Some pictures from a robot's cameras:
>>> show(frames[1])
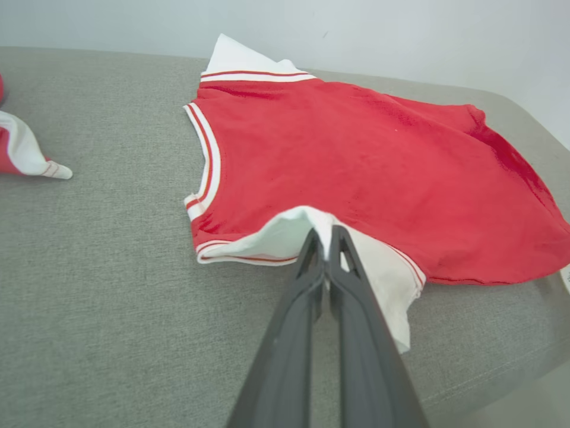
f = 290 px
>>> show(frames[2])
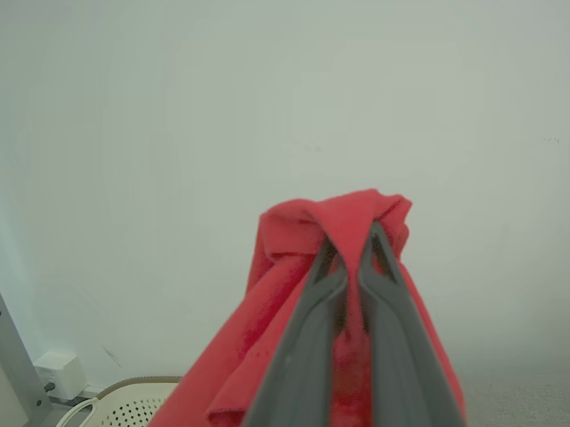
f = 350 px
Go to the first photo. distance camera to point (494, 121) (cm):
53
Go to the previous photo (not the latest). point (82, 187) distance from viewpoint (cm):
24
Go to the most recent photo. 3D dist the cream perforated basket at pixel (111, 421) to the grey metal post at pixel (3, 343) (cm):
25
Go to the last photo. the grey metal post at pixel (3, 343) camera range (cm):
73
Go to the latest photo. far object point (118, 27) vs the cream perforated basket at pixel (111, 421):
cream perforated basket at pixel (111, 421)
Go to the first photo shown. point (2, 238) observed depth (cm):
21
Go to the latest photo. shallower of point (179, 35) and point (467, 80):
point (467, 80)
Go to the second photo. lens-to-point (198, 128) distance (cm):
55
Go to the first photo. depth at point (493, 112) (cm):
56
